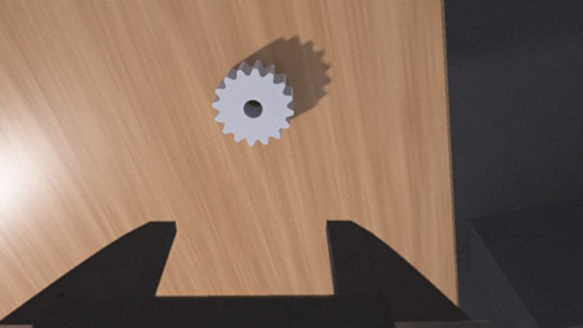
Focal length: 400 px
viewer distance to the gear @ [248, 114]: 0.184 m
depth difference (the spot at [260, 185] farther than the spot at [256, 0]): 0.043 m
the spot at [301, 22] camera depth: 0.177 m
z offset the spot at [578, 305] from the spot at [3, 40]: 0.702 m
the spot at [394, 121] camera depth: 0.198 m
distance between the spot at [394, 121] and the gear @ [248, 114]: 0.072 m
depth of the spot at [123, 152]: 0.208 m
